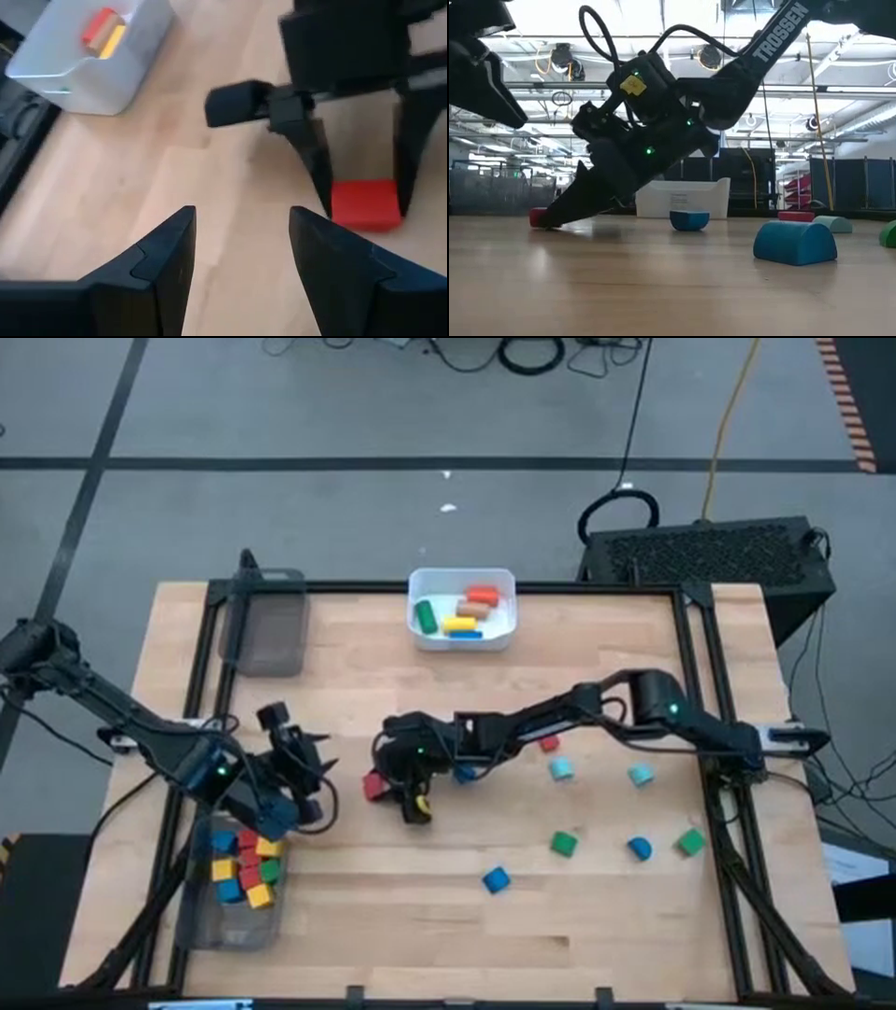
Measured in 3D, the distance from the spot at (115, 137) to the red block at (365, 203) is 26.9 centimetres.
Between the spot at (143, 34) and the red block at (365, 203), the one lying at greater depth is the spot at (143, 34).
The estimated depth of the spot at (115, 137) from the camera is 34.6 centimetres.
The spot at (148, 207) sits 28.3 centimetres from the camera.
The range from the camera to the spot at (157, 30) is 38.2 centimetres.
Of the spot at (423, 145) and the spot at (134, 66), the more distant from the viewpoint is the spot at (134, 66).
